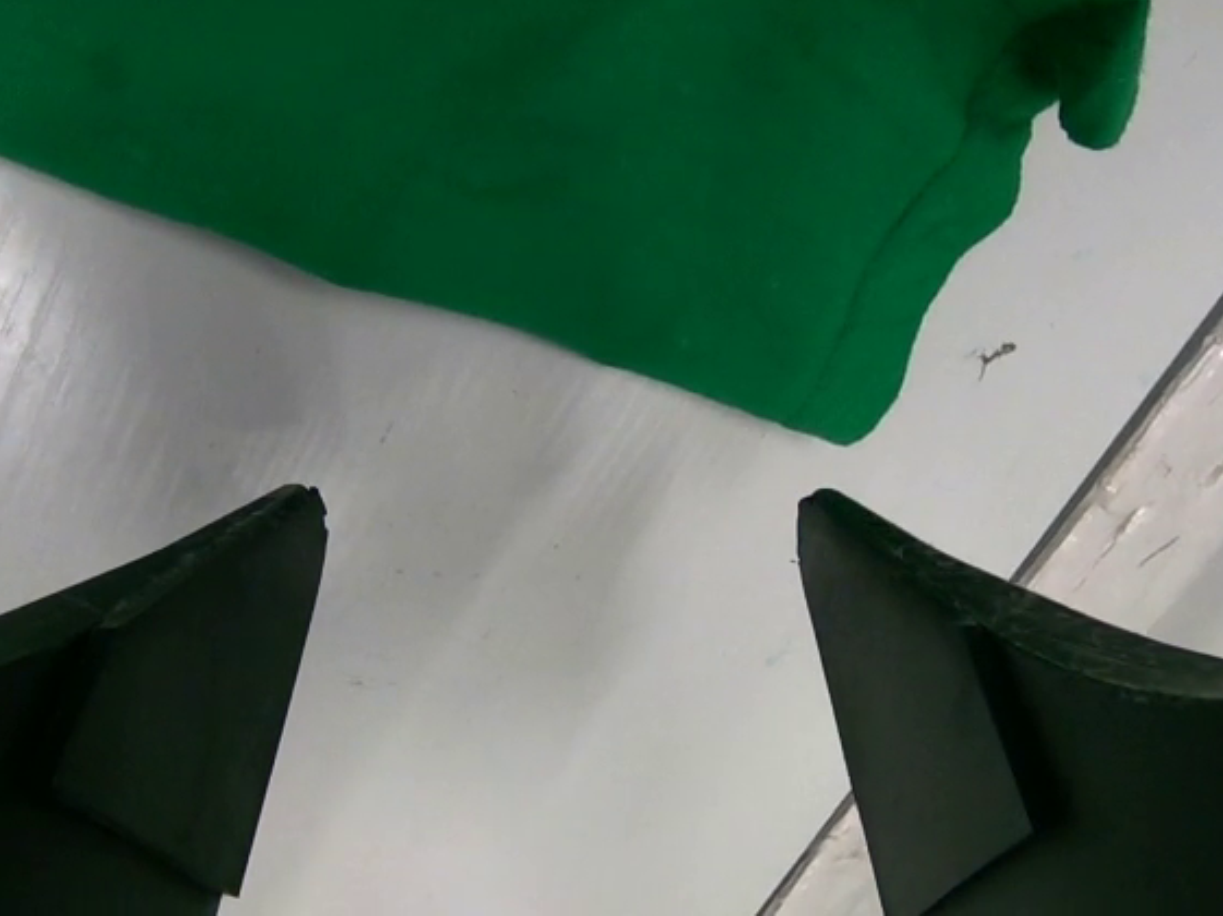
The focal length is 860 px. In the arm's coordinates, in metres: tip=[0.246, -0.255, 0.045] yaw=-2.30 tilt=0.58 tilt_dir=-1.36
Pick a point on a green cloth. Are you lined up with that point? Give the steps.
Green cloth: pixel (687, 125)
Going straight down, the gripper lands at: (506, 416)
Offset right in the image ≈ 0.037 m
Offset up in the image ≈ 0.057 m
Image right, in the arm's axes = (cos(yaw), sin(yaw)) = (cos(-2.30), sin(-2.30)) = (-0.666, -0.746)
Image up, in the arm's axes = (-sin(yaw), cos(yaw)) = (0.746, -0.666)
Move = offset right · image right + offset up · image up = 0.037 · (-0.666, -0.746) + 0.057 · (0.746, -0.666) = (0.018, -0.066) m
Target = tip + move = (0.246, -0.255) + (0.018, -0.066) = (0.264, -0.321) m
Distance to move = √(0.018² + (-0.066)²) = 0.068 m
Lined up (within 0.02 m)? 0.068 ≥ 0.02, so no
